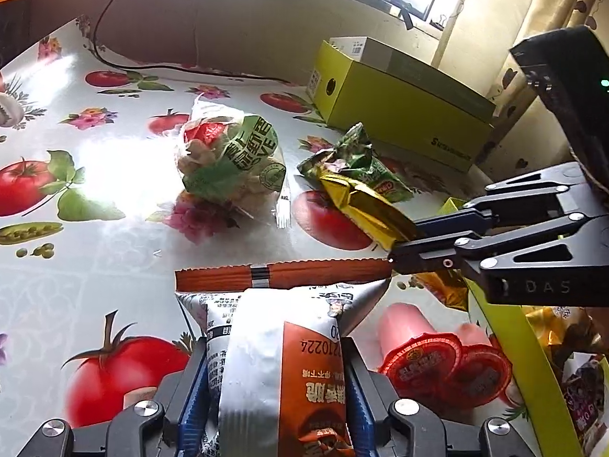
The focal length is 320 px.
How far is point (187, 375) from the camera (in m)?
0.09
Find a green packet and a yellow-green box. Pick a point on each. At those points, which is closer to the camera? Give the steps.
Green packet: at (243, 167), depth ~ 20.2 cm
Yellow-green box: at (397, 112), depth ~ 37.6 cm
Depths: 20.2 < 37.6
Closer to the camera: green packet
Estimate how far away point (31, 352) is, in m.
0.12
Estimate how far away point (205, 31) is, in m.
0.49
